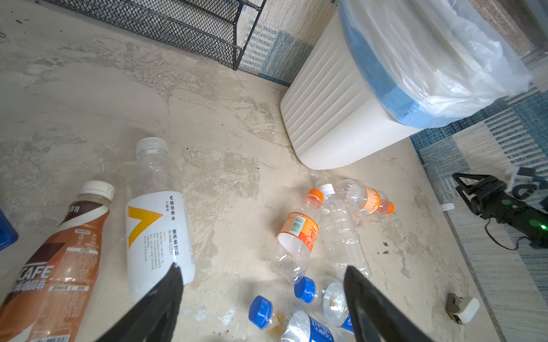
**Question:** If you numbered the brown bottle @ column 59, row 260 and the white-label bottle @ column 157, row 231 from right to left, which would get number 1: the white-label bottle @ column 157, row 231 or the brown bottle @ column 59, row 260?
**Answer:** The white-label bottle.

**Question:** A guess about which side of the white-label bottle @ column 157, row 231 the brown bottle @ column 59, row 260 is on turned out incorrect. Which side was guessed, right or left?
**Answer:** Right.

